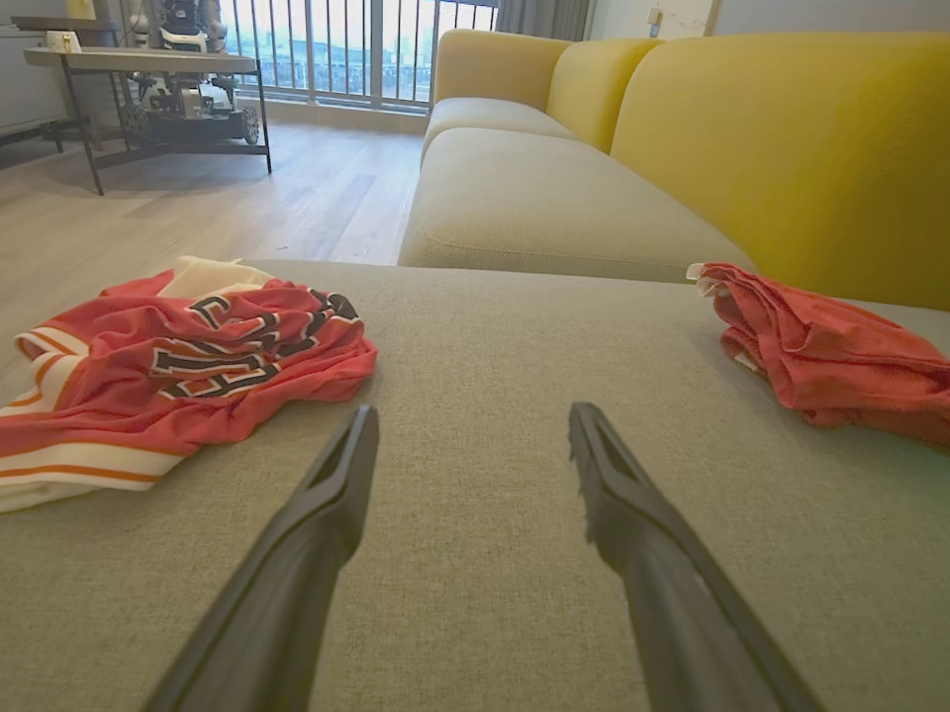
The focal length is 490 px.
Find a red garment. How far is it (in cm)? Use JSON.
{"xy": [854, 369], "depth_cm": 28.4}
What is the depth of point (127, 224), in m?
1.529
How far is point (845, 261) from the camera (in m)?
0.688
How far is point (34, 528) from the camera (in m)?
0.216
